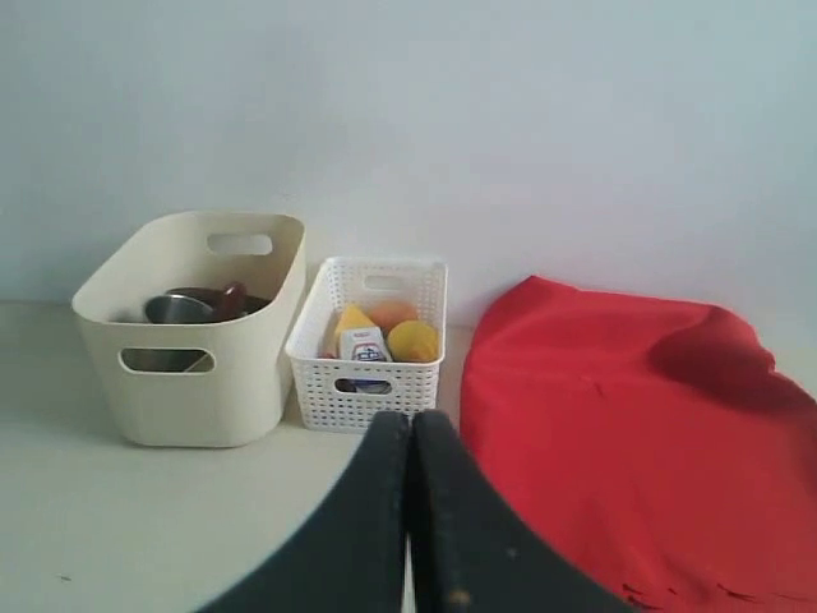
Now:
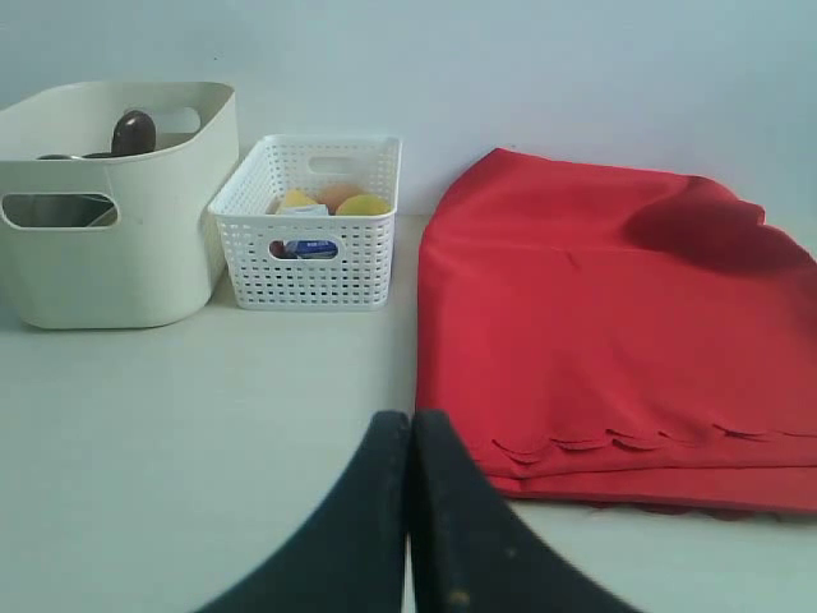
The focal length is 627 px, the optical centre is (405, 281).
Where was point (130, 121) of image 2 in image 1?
[229, 291]
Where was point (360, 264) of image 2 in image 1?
[411, 399]
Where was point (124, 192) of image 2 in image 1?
[221, 347]
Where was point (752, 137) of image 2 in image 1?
[769, 274]
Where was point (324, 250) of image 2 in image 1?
[381, 388]
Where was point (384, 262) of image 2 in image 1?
[432, 397]
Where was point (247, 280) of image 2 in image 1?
[313, 407]
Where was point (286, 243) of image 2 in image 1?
[349, 380]
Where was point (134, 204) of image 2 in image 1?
[227, 355]
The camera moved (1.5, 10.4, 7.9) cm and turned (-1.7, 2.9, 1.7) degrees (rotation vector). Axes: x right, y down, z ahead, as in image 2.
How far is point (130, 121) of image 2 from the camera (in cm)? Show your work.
Match in image 1: (229, 291)
Lens distortion: small
Without the rotation = (229, 291) rotated by (1.7, -2.9, -1.7) degrees = (194, 278)
Shift in y = 278 - 121 = 157 px
Pixels from centre = 278 - 281 = -3 px
Depth = (focal length * move down - pixels from centre * move ahead) / shift = (627 * 10.4 - (-3) * 7.9) / 157 = (6520.8 - (-23.7)) / 157 = 6544.5 / 157 = 41.7 cm
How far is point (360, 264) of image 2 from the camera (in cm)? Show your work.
Match in image 1: (411, 399)
Lens distortion: small
Without the rotation = (411, 399) rotated by (1.7, -2.9, -1.7) degrees = (383, 380)
Shift in y = 380 - 264 = 116 px
Pixels from centre = 380 - 281 = 99 px
Depth = (focal length * move down - pixels from centre * move ahead) / shift = (627 * 10.4 - 99 * 7.9) / 116 = (6520.8 - 782.1) / 116 = 5738.7 / 116 = 49.5 cm
